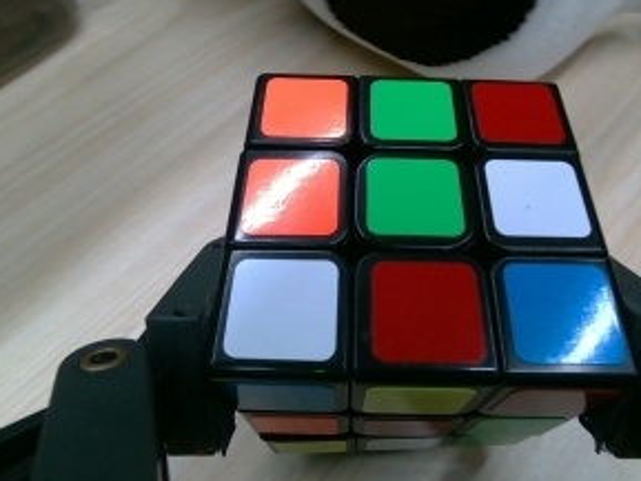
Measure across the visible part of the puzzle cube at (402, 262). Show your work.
True size ≈ 5.6 cm
Opposite edges: (227, 262), (611, 262)
Apparent size = 611 - 227 = 384 px
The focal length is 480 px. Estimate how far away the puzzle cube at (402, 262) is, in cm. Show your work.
Depth = focal length · true size / apparent size = 480 · 5.6 / 384 = 7.0 cm
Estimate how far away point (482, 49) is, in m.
0.15
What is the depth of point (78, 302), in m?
0.14
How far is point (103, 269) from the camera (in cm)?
14.6
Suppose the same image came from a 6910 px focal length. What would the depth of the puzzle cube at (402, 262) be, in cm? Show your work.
Depth = focal length · true size / apparent size = 6910 · 5.6 / 384 = 100.8 cm
